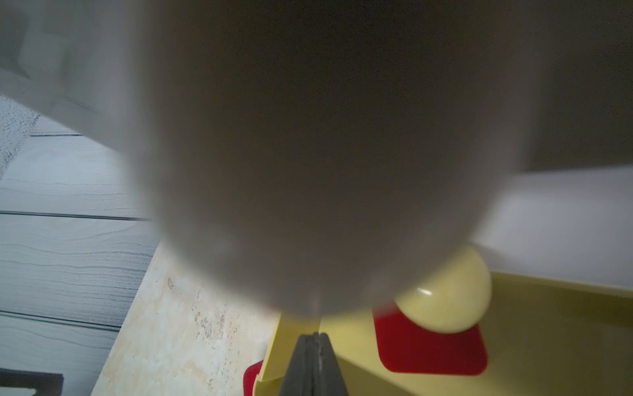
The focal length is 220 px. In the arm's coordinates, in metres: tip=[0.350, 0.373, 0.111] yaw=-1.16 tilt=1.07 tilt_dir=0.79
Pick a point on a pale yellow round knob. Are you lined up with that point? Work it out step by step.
Pale yellow round knob: pixel (445, 306)
Spot straight below the gripper: (386, 337)
Offset right in the image ≈ 0.053 m
Offset up in the image ≈ 0.009 m
Image right, in the arm's axes = (cos(yaw), sin(yaw)) = (cos(-1.16), sin(-1.16)) = (0.399, -0.917)
Image up, in the arm's axes = (-sin(yaw), cos(yaw)) = (0.917, 0.399)
Move = offset right × image right + offset up × image up = 0.053 × (0.399, -0.917) + 0.009 × (0.917, 0.399) = (0.029, -0.045) m
Target = tip + move = (0.350, 0.373) + (0.029, -0.045) = (0.379, 0.328) m
Distance to move = √(0.029² + (-0.045)²) = 0.054 m
Lined up (within 0.02 m)? 0.054 ≥ 0.02, so no
